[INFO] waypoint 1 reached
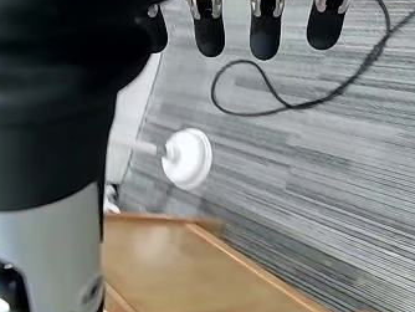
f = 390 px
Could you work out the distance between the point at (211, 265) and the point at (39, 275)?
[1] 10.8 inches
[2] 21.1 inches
[2]
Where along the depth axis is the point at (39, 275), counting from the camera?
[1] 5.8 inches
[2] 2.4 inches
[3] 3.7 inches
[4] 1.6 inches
[2]
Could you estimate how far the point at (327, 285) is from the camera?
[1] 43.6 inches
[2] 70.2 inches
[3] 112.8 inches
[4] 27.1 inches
[4]
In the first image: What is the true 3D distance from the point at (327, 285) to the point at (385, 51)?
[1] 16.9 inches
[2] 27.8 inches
[1]
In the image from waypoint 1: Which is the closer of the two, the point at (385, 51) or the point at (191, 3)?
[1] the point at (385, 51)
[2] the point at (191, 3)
[2]
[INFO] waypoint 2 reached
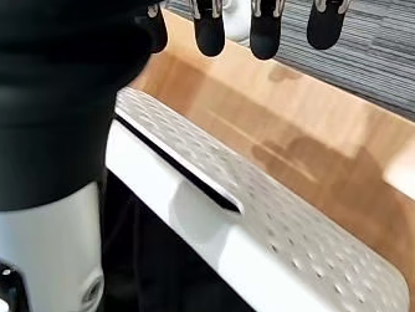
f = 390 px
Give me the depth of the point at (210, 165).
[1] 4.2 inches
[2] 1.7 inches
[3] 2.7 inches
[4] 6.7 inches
[4]
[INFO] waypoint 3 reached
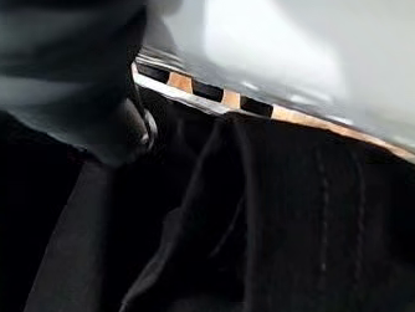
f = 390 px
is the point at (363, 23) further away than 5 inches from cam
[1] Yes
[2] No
[2]
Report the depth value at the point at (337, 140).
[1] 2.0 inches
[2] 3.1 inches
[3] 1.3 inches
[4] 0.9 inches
[2]
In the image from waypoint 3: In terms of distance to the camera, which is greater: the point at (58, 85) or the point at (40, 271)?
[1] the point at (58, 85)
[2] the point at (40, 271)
[2]
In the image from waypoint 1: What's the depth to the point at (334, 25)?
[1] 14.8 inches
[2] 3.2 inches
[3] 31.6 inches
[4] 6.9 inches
[4]
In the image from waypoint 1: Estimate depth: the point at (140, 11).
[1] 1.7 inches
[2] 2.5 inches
[2]
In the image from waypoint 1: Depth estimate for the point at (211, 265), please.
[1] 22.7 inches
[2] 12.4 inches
[1]
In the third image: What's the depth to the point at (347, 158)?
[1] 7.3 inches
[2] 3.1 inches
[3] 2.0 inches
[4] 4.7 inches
[2]
